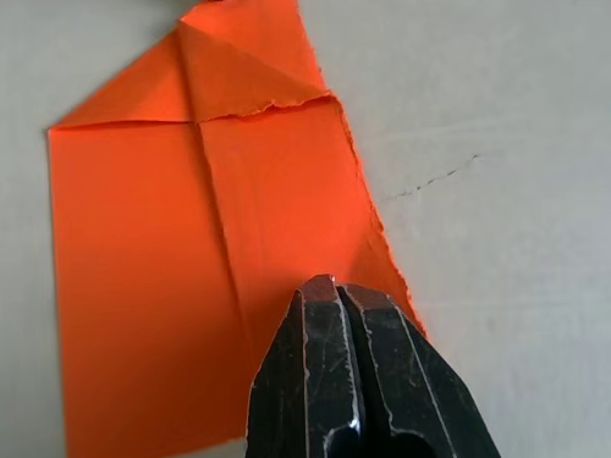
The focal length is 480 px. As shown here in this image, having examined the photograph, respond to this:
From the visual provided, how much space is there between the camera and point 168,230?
105 mm

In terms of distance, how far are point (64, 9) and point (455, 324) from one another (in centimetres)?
12.9

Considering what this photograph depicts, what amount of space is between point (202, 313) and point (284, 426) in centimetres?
4.3

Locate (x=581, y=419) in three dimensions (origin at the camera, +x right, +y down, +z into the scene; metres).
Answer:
(0.057, 0.040, 0.098)

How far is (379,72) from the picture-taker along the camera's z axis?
0.440 feet

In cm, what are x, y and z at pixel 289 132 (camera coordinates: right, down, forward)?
(-0.4, -2.4, 12.1)

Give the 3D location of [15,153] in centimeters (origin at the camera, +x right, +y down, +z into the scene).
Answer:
(-6.7, -1.8, 11.1)

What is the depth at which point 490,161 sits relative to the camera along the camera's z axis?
12.7 cm

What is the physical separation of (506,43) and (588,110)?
0.105 feet

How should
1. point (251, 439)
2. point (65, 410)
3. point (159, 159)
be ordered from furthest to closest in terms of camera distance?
point (159, 159) > point (65, 410) > point (251, 439)

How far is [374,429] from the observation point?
6.0 cm

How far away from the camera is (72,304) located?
0.10m

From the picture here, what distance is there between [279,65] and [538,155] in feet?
0.24

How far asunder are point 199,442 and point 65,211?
0.06 m

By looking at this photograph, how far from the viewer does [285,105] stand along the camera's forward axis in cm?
12.3

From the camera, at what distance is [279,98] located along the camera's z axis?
0.407ft

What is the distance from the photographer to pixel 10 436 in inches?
3.34

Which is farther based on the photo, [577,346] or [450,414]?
[577,346]

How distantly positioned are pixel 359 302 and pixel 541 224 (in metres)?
0.06

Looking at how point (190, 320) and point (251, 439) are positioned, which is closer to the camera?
point (251, 439)

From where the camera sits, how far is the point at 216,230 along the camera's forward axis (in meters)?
0.11

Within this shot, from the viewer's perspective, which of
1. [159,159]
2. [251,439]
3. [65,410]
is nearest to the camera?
[251,439]

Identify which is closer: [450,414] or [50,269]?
[450,414]
